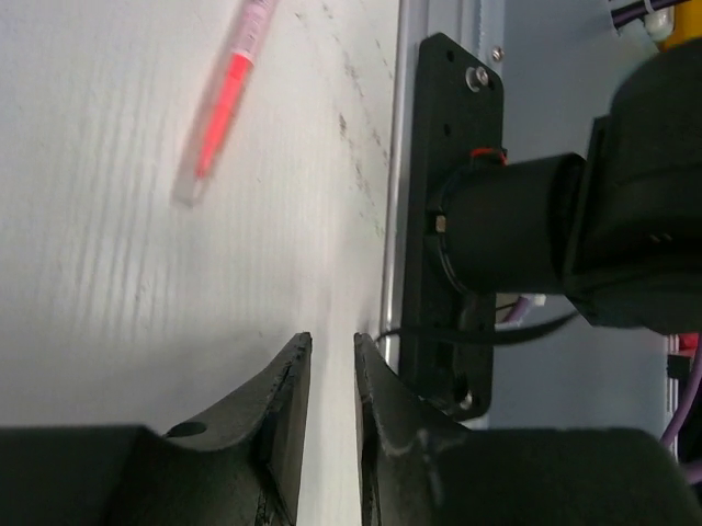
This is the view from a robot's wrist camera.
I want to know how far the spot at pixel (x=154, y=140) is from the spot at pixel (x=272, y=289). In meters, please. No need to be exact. 0.06
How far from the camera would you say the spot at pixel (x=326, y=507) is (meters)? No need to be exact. 0.18
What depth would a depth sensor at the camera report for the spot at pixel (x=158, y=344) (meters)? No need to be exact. 0.13
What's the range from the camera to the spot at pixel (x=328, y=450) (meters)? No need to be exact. 0.18
